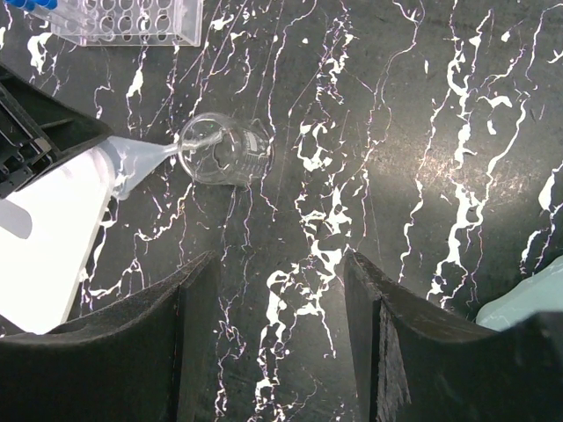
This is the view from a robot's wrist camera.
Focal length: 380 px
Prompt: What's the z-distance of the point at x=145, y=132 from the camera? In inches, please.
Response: 14.7 in.

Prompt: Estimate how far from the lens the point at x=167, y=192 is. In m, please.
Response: 0.370 m.

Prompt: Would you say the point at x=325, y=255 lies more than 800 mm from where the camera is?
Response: No.

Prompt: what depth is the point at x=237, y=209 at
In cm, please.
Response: 35.0 cm.

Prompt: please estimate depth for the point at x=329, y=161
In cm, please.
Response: 32.2 cm.

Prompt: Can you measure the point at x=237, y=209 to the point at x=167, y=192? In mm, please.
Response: 73 mm.

